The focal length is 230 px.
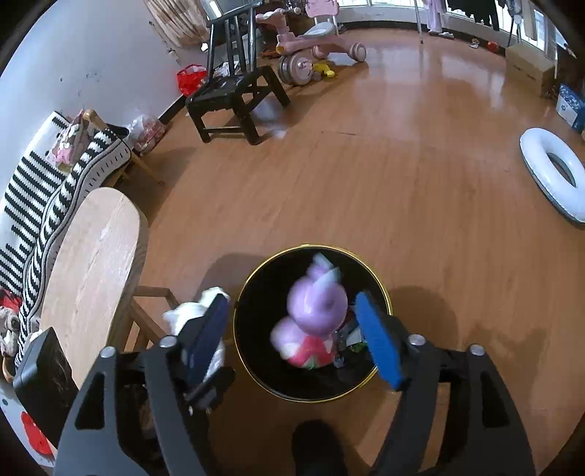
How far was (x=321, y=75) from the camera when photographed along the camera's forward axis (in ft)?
3.639

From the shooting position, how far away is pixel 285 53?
92.0 cm

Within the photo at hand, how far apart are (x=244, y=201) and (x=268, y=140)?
1.092ft

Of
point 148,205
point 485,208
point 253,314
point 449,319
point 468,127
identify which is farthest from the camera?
point 148,205

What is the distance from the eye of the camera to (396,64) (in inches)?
40.18

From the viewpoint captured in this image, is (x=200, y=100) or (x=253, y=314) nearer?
(x=253, y=314)

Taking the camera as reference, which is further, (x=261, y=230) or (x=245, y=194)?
(x=245, y=194)

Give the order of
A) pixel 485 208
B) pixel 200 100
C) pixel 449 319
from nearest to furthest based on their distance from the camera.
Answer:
pixel 449 319
pixel 485 208
pixel 200 100

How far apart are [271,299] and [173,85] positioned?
84.08 inches

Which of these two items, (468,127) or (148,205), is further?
(148,205)

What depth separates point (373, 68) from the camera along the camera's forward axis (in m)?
1.050

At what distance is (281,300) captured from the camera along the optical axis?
1.499 ft

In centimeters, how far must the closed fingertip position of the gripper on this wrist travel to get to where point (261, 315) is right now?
29.9

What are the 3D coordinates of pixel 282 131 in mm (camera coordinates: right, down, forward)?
(-52, -490, 932)

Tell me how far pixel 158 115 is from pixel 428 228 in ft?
6.924

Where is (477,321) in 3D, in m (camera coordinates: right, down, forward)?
(0.469, 0.209, 0.400)

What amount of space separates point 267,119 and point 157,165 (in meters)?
0.796

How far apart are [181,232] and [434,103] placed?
129.6cm

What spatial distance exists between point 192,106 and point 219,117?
338mm

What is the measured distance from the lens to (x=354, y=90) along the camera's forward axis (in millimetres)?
957

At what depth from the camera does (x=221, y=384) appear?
126 millimetres

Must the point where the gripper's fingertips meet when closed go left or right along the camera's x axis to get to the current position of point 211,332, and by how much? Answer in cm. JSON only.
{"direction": "left", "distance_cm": 3.7}

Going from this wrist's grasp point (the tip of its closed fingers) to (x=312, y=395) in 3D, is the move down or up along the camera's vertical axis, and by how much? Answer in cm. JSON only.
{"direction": "down", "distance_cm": 18.8}

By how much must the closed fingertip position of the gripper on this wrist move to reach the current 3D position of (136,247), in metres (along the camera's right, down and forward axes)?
(-0.180, -0.028, 0.081)

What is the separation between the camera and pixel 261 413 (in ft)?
1.521

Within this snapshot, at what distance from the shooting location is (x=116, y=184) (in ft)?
4.024

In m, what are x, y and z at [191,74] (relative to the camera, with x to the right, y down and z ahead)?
(-0.906, -1.471, 1.441)
